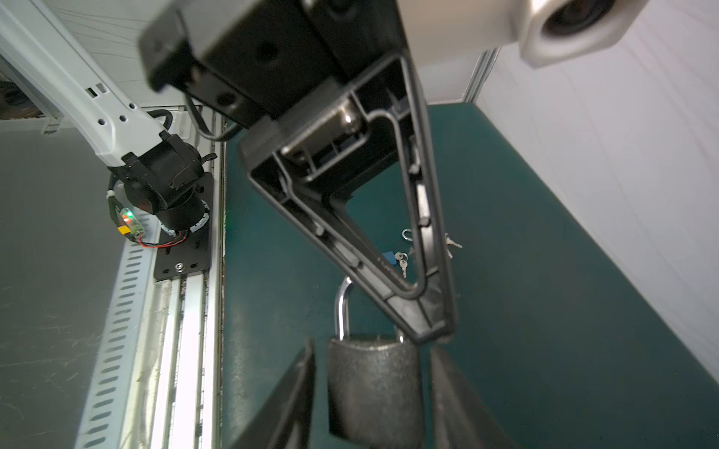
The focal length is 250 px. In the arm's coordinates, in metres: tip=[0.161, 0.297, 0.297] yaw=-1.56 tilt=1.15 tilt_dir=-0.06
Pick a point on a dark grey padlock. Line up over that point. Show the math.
Dark grey padlock: pixel (373, 388)
Going straight down, the gripper lands at: (370, 360)
Offset right in the picture ≈ 0.000 m
Offset up in the picture ≈ -0.010 m
Picture right, in the arm's axes = (cos(yaw), sin(yaw)) = (cos(-1.56), sin(-1.56)) = (0.011, -1.000)
Picture up, in the arm's axes = (-sin(yaw), cos(yaw)) = (1.000, 0.011)
Move = offset right × picture right + offset up × picture up = 0.000 × (0.011, -1.000) + (-0.010) × (1.000, 0.011) = (-0.010, 0.000) m
Target = tip + move = (0.161, 0.297) + (-0.010, 0.000) = (0.151, 0.297) m
Length of the move = √((-0.010)² + 0.000²) = 0.010 m
Lined up to begin with (within 0.02 m)? 0.010 < 0.02, so yes
